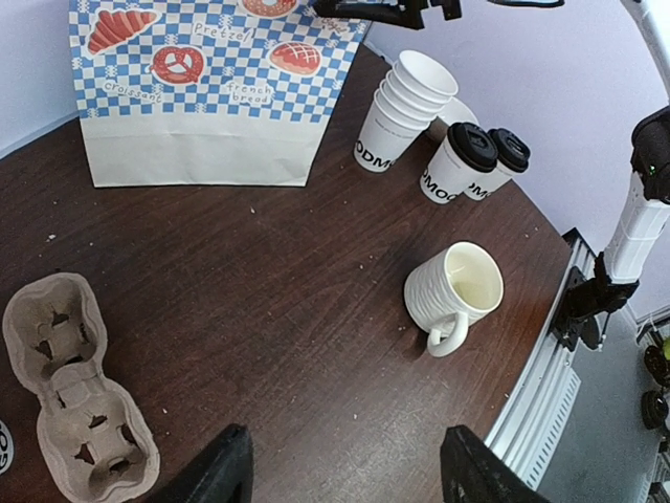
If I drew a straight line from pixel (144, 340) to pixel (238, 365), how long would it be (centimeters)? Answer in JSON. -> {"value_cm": 9.9}
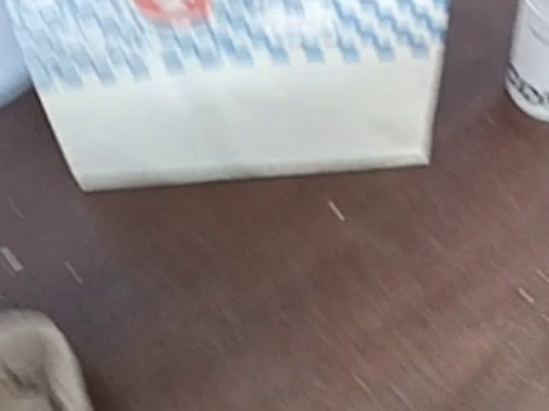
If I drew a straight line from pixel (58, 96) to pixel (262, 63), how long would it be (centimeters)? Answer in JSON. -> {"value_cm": 14.4}
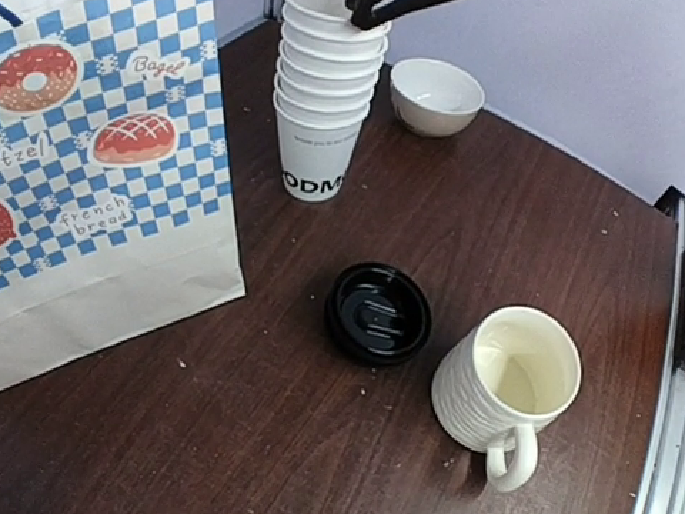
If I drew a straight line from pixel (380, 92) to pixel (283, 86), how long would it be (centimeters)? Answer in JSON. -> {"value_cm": 27.4}
